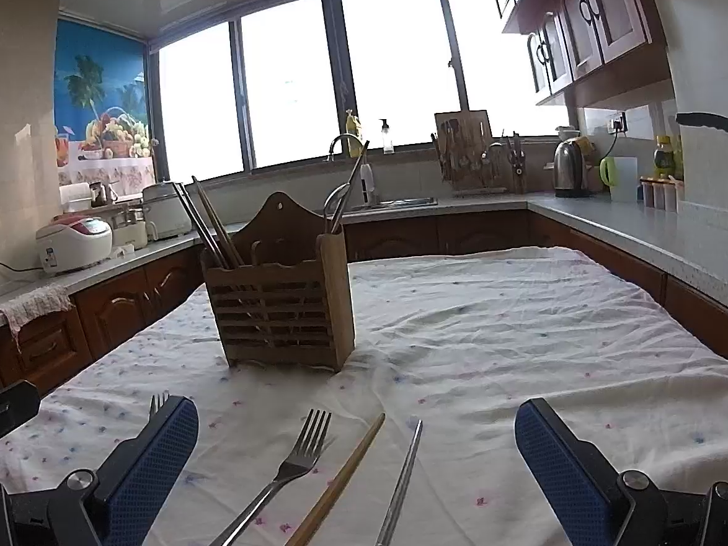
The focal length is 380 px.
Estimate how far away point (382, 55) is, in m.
1.89
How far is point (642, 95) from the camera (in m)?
1.02
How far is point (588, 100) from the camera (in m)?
1.45
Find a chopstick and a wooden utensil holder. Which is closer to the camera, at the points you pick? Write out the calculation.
Chopstick: at (302, 530), depth: about 18.9 cm
Wooden utensil holder: at (282, 308), depth: about 37.8 cm
Compare the depths: 18.9 < 37.8
Answer: chopstick
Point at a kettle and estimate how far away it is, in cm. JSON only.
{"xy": [568, 160], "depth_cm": 125.6}
